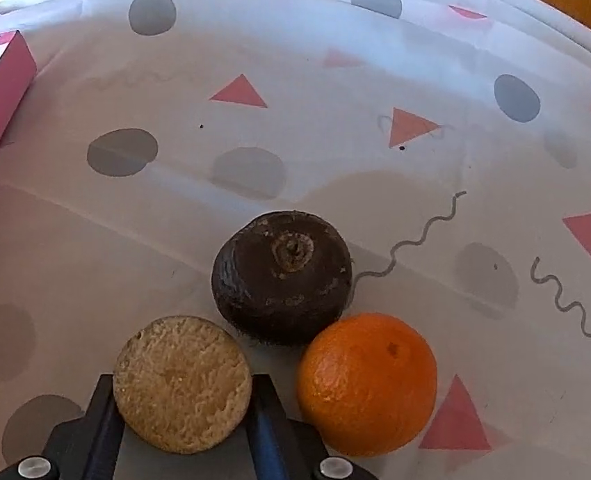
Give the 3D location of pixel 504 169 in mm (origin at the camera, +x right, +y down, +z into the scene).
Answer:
(105, -35, 193)

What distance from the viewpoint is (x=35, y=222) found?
0.478 ft

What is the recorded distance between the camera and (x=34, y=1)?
25.3cm

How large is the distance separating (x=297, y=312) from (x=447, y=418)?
0.063 meters

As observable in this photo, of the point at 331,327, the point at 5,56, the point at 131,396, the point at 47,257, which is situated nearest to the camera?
the point at 131,396

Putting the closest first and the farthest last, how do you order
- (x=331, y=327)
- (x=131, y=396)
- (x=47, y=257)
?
(x=131, y=396) < (x=331, y=327) < (x=47, y=257)

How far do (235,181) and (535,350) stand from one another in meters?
0.135

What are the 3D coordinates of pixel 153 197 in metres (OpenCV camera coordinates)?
(-0.054, -0.017, 0.157)

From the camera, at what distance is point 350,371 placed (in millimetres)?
101

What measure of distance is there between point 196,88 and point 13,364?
5.93 inches

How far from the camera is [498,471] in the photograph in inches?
4.58

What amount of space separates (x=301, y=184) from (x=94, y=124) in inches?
3.94

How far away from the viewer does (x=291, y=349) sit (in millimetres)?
130

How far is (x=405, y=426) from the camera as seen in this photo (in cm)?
9.7

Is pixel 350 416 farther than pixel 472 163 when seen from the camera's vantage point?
No

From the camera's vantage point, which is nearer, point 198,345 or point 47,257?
point 198,345

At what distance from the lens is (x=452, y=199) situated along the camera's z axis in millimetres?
177

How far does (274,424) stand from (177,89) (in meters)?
0.165

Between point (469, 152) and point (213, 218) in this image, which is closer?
point (213, 218)

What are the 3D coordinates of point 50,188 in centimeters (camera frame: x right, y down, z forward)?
(-10.0, -2.3, 15.5)

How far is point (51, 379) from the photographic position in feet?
0.374

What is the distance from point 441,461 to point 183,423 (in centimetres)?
8.3

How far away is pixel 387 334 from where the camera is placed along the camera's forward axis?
10.8 cm
